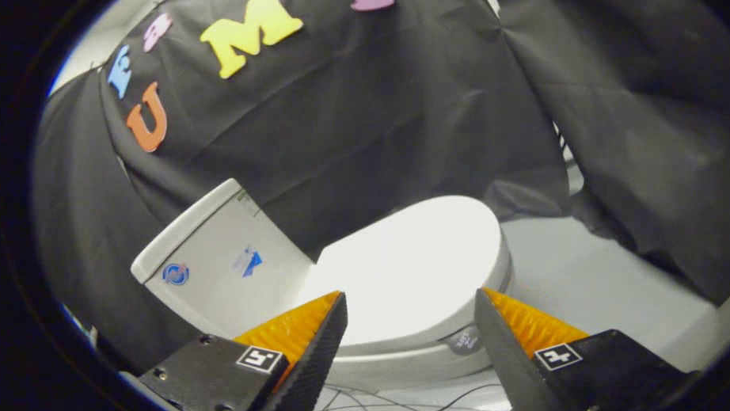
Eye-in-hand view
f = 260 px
What's the depth of the spot at pixel (361, 212) in this frame?
[A] 228.4 cm [B] 427.7 cm [C] 122.0 cm [D] 65.1 cm
C

How far is it from the spot at pixel (353, 135) over to the spot at pixel (358, 130)?
[A] 3.3 cm [B] 6.2 cm [C] 1.7 cm
A

From this vantage point, how far off is the spot at pixel (465, 84)?
[A] 83.6 cm [B] 25.8 cm [C] 46.4 cm
A

How much farther into the scene does the spot at pixel (353, 135) lie than the spot at pixel (370, 328)?
[A] 129.3 cm [B] 67.6 cm [C] 35.3 cm [D] 18.5 cm
B

